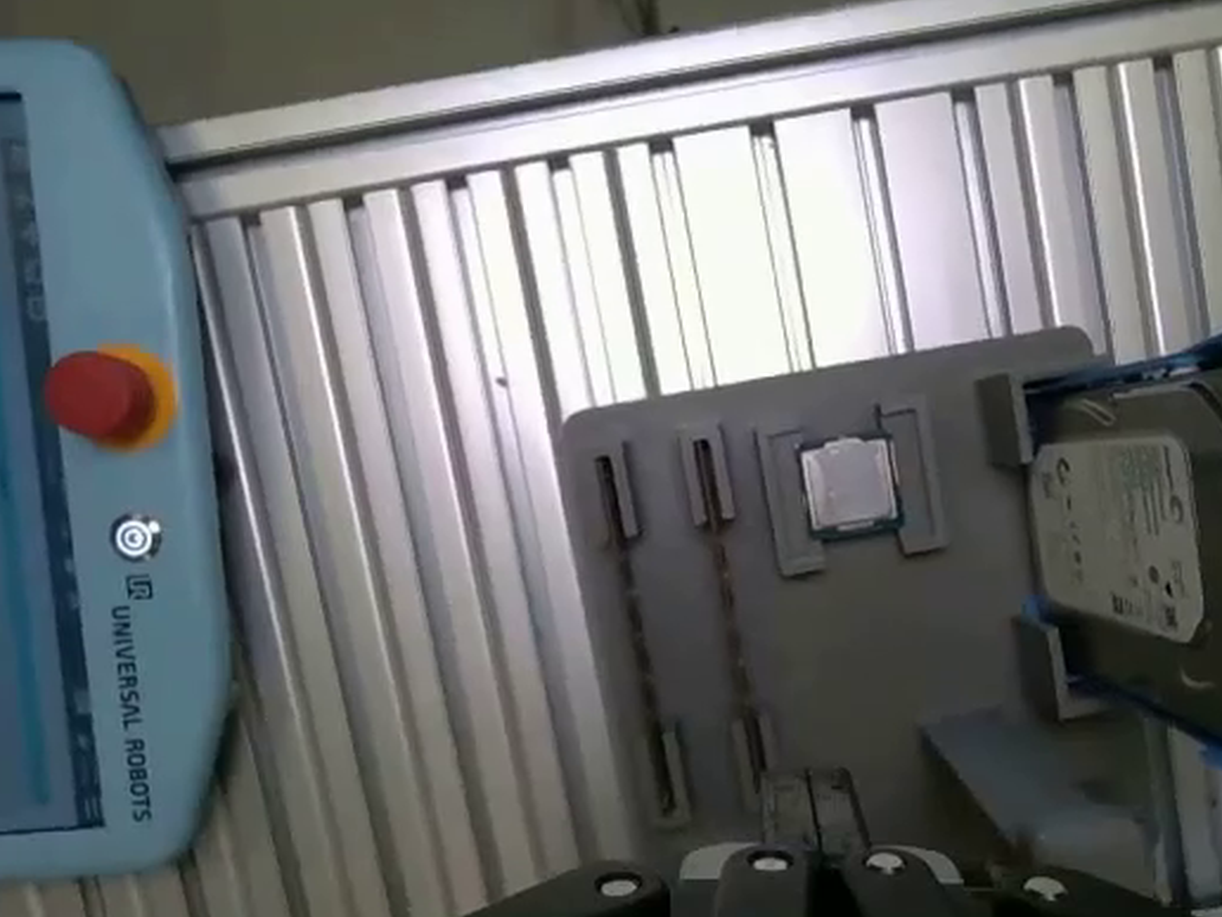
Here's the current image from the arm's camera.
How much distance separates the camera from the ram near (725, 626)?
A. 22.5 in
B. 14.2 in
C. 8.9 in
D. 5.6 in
B. 14.2 in
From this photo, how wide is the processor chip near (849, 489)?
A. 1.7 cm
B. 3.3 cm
B. 3.3 cm
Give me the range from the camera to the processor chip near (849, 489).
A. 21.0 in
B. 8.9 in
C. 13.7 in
C. 13.7 in
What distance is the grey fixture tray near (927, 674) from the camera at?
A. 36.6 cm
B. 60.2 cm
A. 36.6 cm
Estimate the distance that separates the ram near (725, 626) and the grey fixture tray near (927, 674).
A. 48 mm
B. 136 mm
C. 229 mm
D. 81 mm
D. 81 mm
